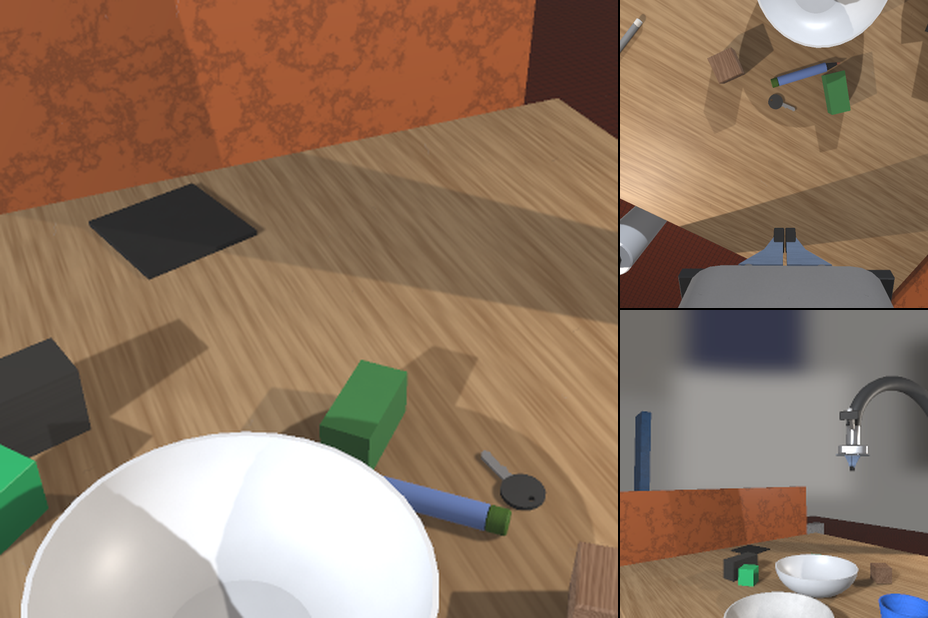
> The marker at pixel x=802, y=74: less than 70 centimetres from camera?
Yes.
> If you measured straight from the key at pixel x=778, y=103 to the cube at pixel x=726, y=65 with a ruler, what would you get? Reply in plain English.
~10.8 centimetres
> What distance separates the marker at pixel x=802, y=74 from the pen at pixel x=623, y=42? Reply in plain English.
~29.4 centimetres
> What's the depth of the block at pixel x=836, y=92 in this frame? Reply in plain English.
38.6 centimetres from the camera.
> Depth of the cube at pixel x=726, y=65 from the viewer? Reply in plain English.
It's about 36.8 centimetres away.
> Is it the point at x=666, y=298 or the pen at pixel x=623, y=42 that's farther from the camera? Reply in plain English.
The point at x=666, y=298, by depth.
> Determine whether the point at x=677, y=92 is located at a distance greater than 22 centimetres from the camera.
Yes.
